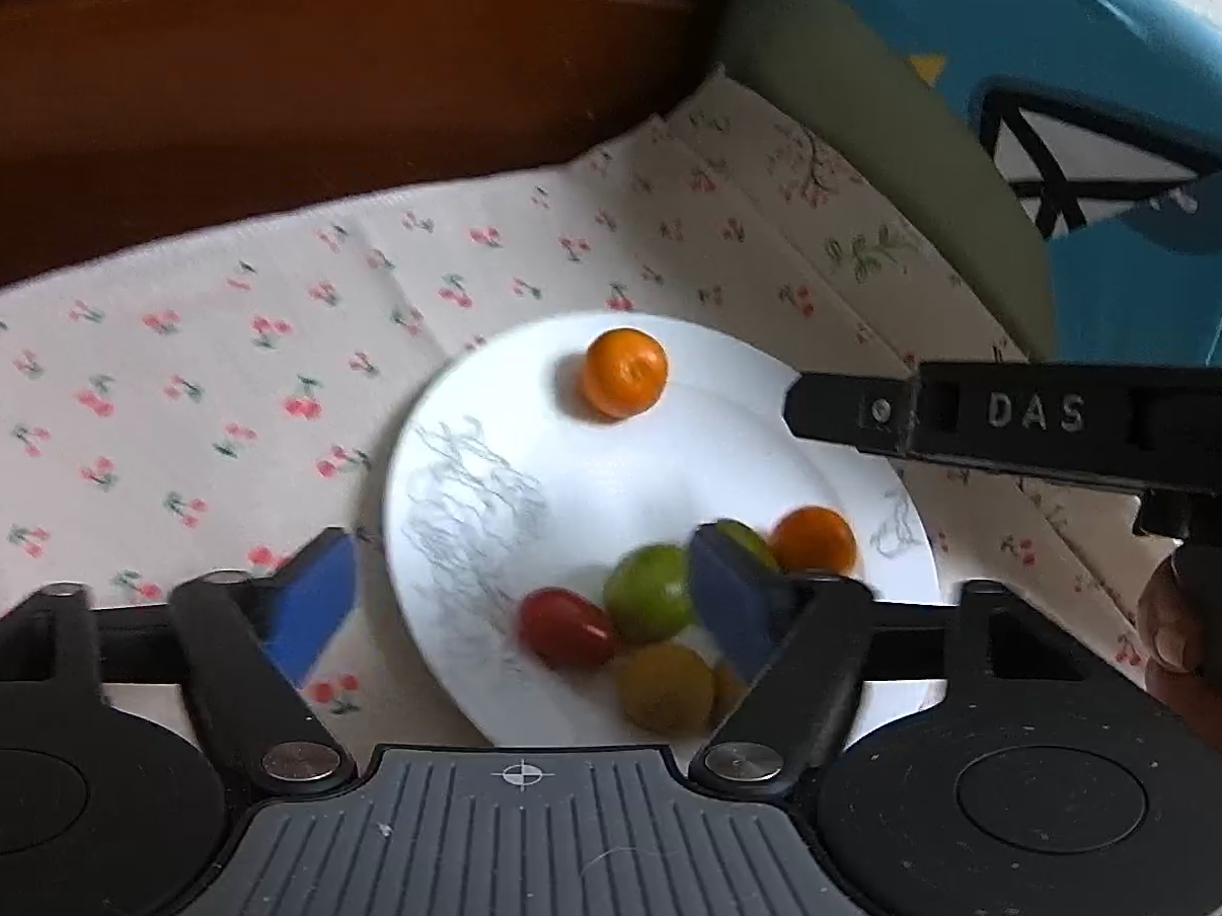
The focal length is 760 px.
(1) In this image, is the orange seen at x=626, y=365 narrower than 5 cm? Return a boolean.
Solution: true
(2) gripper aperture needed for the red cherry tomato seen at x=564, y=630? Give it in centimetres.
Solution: 2.8 cm
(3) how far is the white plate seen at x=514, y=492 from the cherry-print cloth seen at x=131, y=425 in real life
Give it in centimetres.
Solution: 13.8 cm
